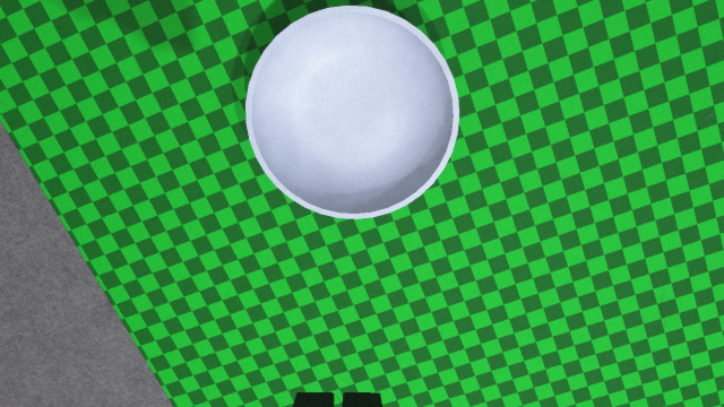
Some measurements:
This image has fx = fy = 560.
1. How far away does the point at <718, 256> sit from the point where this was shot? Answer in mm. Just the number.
323
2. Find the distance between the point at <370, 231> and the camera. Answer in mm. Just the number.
326
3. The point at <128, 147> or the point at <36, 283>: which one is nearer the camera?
point at <128, 147>
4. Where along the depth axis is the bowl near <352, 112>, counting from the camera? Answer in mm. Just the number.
300
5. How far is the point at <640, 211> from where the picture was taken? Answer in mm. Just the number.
316
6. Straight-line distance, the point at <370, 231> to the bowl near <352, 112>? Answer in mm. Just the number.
71
